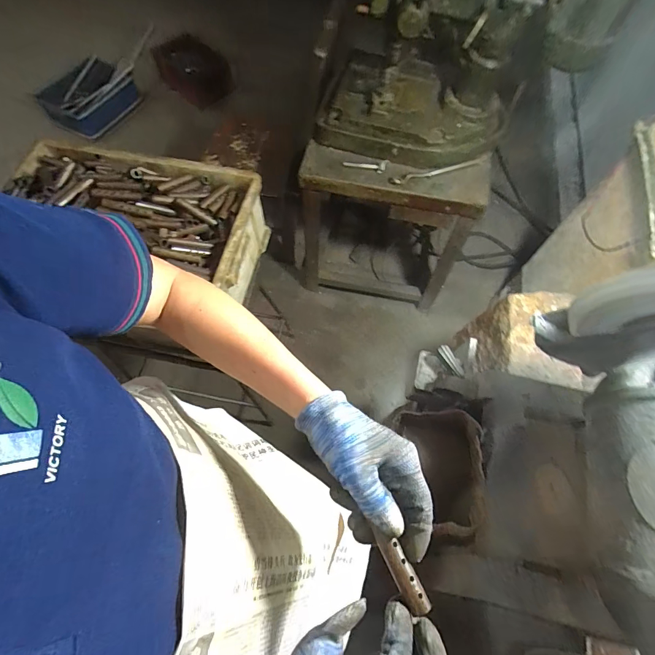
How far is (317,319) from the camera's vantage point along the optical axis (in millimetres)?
1530

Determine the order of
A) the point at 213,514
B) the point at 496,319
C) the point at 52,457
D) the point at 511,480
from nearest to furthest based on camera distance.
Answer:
the point at 52,457 < the point at 213,514 < the point at 511,480 < the point at 496,319

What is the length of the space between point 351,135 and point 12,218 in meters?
0.94

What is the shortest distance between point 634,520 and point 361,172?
92.9 cm

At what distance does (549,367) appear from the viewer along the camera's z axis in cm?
74.7

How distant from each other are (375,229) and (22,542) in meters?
1.69

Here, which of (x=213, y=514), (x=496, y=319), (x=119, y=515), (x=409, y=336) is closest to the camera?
(x=119, y=515)

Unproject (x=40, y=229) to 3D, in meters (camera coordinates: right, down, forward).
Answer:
(-0.177, -0.060, 0.225)

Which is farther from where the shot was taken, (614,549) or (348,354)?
(348,354)

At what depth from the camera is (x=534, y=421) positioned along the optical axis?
577mm

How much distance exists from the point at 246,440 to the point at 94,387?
1.032 ft

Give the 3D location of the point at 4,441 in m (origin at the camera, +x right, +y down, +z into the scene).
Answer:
(-0.139, 0.049, 0.157)

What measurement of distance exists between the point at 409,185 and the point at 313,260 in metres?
0.63

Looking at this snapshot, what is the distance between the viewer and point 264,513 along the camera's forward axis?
352mm

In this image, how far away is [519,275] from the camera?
137.7cm

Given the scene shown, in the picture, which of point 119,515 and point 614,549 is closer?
point 119,515

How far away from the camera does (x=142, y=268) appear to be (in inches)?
11.68

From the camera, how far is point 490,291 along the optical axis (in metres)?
1.49

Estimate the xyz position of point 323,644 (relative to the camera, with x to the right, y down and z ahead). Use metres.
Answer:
(-0.003, 0.204, 0.234)

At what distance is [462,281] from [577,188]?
85.3 centimetres

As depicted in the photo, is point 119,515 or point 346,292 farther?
point 346,292

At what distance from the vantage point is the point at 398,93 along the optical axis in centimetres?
98.7

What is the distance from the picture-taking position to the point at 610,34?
78.1 centimetres
